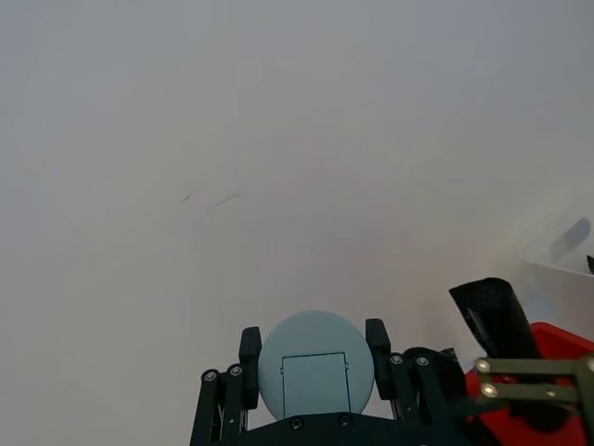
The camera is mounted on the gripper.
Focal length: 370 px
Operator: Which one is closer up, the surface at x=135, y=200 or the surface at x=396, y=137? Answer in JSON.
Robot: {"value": "surface at x=135, y=200"}
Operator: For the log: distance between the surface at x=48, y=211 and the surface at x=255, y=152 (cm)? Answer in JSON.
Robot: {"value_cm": 20.4}
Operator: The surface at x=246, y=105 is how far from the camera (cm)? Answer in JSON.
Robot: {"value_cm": 37.9}
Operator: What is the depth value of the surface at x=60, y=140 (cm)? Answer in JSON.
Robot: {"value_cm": 33.4}
